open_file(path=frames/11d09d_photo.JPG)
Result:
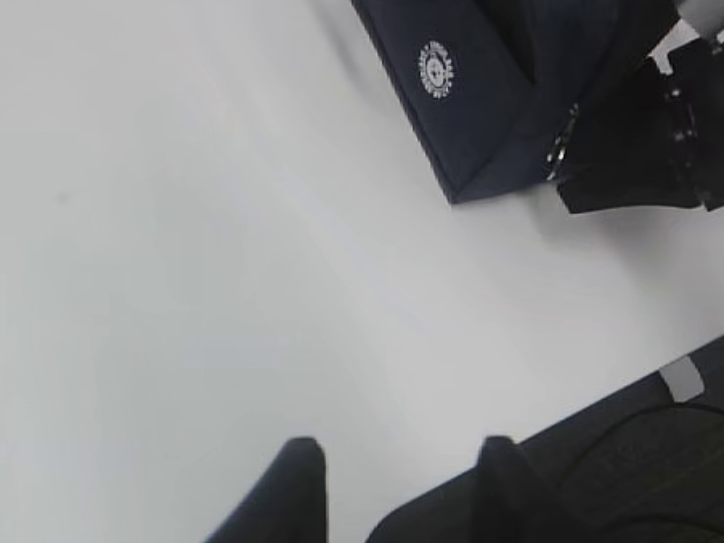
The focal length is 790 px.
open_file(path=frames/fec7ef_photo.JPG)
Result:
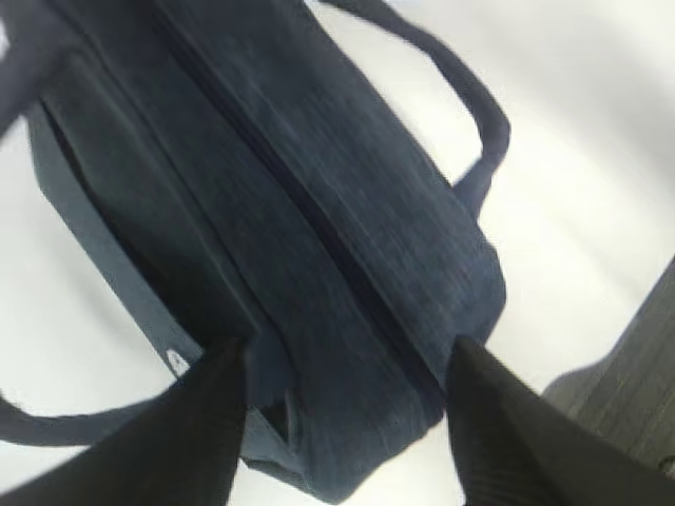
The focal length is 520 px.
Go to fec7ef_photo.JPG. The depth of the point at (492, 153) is 0.410 m.
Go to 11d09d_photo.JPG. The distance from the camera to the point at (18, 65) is 0.558 m.
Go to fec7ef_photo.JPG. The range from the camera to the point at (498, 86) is 0.424 m.
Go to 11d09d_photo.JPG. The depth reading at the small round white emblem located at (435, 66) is 0.501 m.
